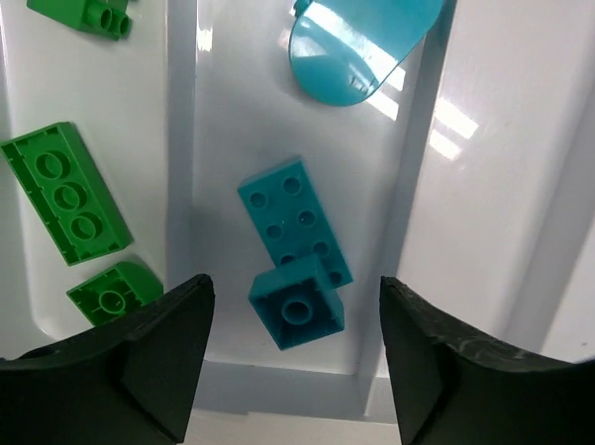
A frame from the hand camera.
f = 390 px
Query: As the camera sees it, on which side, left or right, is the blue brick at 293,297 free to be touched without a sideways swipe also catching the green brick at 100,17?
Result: Right.
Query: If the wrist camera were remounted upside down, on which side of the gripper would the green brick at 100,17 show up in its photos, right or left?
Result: Right.
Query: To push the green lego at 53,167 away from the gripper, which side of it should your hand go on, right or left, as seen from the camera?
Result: Right.
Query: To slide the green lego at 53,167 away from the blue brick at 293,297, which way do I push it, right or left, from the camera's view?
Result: Left.
